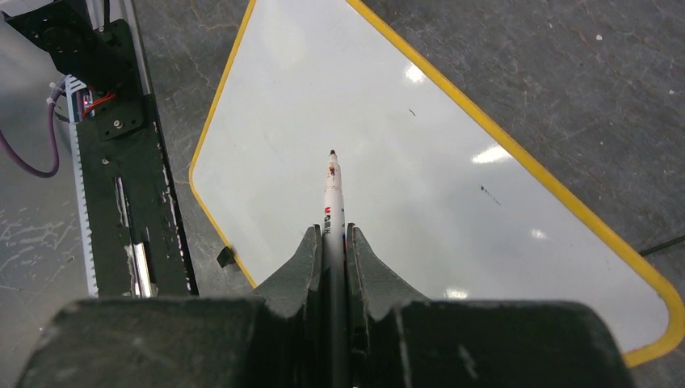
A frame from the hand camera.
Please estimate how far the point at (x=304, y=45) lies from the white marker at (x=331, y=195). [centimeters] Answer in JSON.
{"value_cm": 16.0}

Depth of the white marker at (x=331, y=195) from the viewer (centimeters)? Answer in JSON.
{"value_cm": 16.0}

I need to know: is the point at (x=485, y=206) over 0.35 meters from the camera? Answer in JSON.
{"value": false}

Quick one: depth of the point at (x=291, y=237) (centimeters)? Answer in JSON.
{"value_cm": 31.7}

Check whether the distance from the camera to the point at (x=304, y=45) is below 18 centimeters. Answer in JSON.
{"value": false}

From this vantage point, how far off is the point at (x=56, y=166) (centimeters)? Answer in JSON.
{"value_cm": 47.7}

